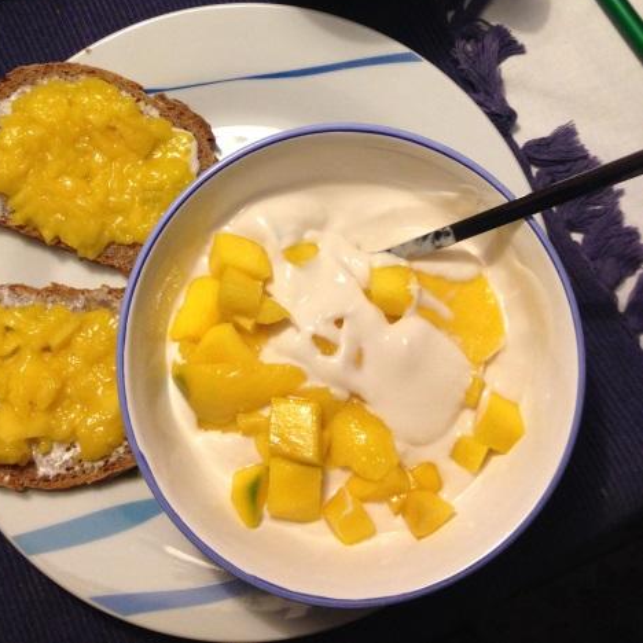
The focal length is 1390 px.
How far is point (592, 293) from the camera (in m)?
0.512
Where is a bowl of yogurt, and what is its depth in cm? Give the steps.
Location: (349, 368)
Edges: (250, 146), (444, 583)
Size in pixels = √((444 − 250)² + (583 − 146)²) = 478 px
Actual size ≈ 15.8 cm
Distance from the camera = focal length × actual size ÷ size in pixels = 1390 × 15.8 ÷ 478 = 45.9 cm
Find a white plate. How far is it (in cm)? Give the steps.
Location: (239, 109)
Edges: (96, 603), (305, 10)
Size in pixels = √((305 − 96)² + (603 − 10)²) = 629 px
Actual size ≈ 23.0 cm
Distance from the camera = focal length × actual size ÷ size in pixels = 1390 × 23.0 ÷ 629 = 50.8 cm
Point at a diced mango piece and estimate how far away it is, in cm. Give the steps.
Location: (234, 388)
Edges: (182, 392), (304, 379)
Size in pixels = √((304 − 182)² + (392 − 379)²) = 123 px
Actual size ≈ 4.0 cm
Distance from the camera = focal length × actual size ÷ size in pixels = 1390 × 4.0 ÷ 123 = 45.2 cm
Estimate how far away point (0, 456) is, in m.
0.487
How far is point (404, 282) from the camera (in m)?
0.464
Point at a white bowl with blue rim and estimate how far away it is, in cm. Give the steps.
Location: (291, 542)
Edges: (234, 154), (444, 583)
Size in pixels = √((444 − 234)² + (583 − 154)²) = 478 px
Actual size ≈ 15.6 cm
Distance from the camera = focal length × actual size ÷ size in pixels = 1390 × 15.6 ÷ 478 = 45.4 cm
